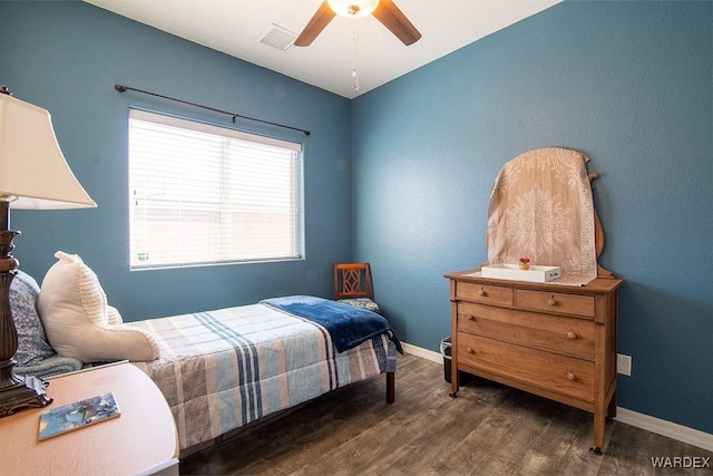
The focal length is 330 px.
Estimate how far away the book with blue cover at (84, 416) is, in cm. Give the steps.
Edges: (37, 430), (118, 404)
Real size ≈ 23.5 cm
Size in pixels = √((118 - 37)² + (430 - 404)²) = 85 px
Distance from the camera = focal length · real size / size in pixels = 330 · 23.5 / 85 = 91.2 cm
